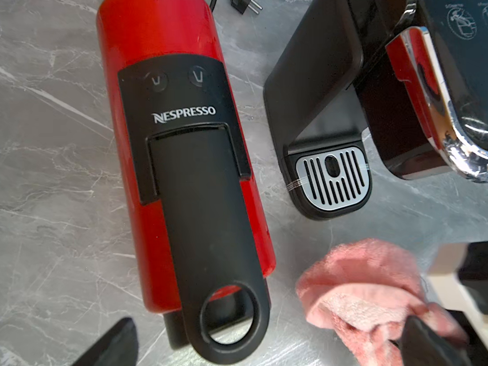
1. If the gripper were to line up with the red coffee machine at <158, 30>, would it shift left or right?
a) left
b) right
a
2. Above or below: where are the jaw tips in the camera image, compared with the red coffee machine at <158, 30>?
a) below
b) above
a
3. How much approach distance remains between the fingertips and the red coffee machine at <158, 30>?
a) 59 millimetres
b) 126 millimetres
b
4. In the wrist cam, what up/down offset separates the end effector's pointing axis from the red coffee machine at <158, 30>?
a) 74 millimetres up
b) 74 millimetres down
a
